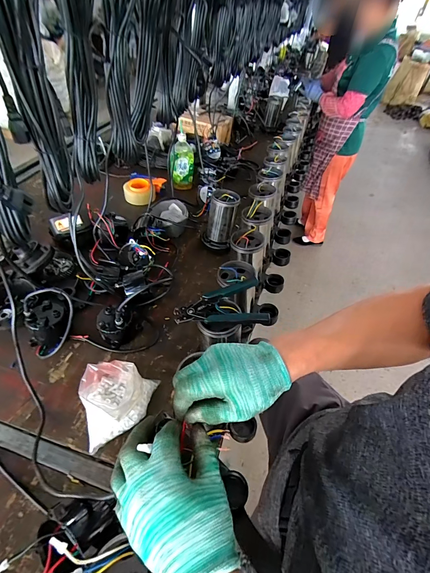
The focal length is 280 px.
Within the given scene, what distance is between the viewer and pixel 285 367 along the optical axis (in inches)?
12.87

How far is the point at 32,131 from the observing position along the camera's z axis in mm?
450

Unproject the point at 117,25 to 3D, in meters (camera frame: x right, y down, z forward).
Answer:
(-0.182, -0.486, 0.529)

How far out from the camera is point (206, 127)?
130.9 centimetres

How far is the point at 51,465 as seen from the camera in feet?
1.742

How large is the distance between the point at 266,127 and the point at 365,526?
1.825 meters

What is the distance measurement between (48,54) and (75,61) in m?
0.216

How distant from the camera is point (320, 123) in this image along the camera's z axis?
174.1 centimetres

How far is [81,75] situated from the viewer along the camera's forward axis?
0.504 meters

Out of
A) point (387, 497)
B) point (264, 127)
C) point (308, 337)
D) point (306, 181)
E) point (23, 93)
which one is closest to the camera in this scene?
point (387, 497)

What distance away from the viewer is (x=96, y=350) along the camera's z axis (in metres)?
0.694

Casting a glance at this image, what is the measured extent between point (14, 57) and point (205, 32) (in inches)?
27.07

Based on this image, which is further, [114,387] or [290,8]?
[290,8]

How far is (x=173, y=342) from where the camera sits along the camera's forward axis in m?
0.727

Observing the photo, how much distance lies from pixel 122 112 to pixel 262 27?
1.158m

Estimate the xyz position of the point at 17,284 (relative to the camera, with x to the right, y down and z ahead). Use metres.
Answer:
(-0.526, -0.005, 0.757)

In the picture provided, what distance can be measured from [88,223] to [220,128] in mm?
882

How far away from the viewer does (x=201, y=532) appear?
0.249 metres

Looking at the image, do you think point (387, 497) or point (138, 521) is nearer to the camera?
point (387, 497)

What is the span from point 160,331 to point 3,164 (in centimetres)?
47.1

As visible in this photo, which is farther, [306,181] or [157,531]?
[306,181]

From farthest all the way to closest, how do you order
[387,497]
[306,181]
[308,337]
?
[306,181]
[308,337]
[387,497]

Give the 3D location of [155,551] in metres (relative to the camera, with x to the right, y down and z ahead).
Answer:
(-0.054, 0.241, 0.258)
